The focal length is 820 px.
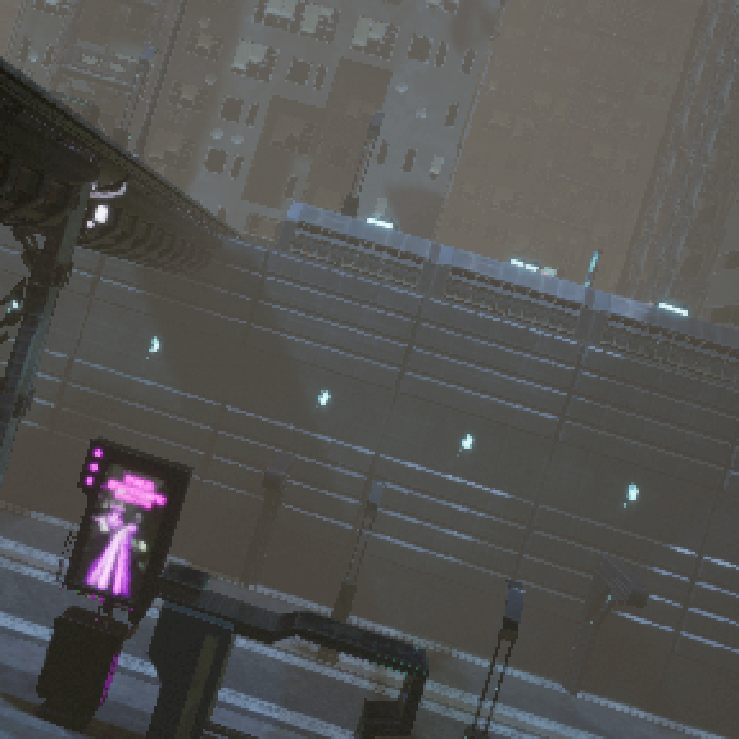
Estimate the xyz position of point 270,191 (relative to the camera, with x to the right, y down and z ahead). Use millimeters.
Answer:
(-5733, -10260, 45627)

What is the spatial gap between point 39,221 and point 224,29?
3240 centimetres

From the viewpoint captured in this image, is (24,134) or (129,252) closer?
(24,134)

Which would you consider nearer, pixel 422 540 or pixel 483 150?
pixel 422 540

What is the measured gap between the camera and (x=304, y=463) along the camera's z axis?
30.5 metres

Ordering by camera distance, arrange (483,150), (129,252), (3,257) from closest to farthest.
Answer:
(129,252) < (3,257) < (483,150)

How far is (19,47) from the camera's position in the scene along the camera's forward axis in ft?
144

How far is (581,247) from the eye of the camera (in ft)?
226

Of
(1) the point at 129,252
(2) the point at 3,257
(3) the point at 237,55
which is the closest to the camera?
(1) the point at 129,252

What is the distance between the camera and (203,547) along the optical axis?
3089 centimetres

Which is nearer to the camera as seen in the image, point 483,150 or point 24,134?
point 24,134

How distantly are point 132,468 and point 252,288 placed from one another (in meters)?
13.3

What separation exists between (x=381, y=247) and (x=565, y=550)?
12861 mm

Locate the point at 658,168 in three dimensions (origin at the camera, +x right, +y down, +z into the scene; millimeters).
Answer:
(18297, -13125, 52976)

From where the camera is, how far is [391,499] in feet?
100

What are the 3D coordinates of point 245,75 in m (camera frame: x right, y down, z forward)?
(-6.99, -16.37, 43.90)

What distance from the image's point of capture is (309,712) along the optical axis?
22512mm

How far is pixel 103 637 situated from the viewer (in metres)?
17.9

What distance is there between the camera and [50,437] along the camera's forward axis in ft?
100

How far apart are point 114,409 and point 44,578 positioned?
722cm

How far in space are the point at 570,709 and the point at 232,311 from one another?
17938mm

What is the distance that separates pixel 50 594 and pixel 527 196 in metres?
54.2

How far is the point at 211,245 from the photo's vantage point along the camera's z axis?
1127 inches
